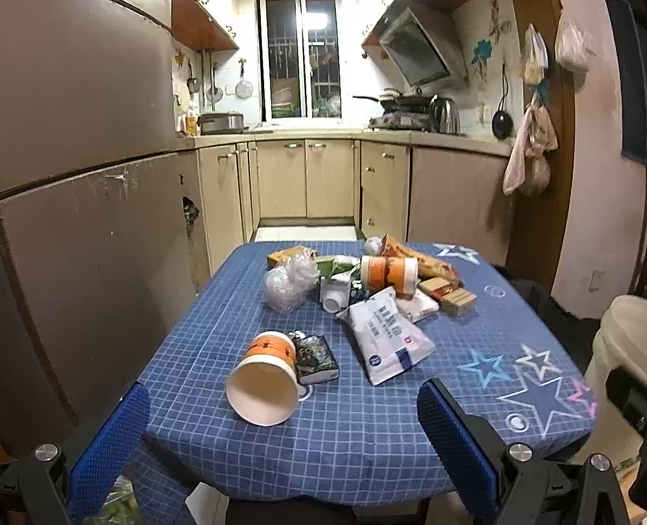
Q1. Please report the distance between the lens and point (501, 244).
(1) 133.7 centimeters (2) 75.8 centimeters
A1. 1

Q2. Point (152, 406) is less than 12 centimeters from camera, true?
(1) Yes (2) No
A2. 2

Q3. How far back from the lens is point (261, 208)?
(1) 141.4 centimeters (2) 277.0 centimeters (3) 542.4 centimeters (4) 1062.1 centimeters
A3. 2

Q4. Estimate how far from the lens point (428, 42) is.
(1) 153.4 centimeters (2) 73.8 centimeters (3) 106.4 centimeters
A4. 1

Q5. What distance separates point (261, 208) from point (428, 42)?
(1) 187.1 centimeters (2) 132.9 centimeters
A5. 1

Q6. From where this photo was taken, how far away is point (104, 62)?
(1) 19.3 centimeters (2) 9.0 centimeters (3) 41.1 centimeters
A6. 3

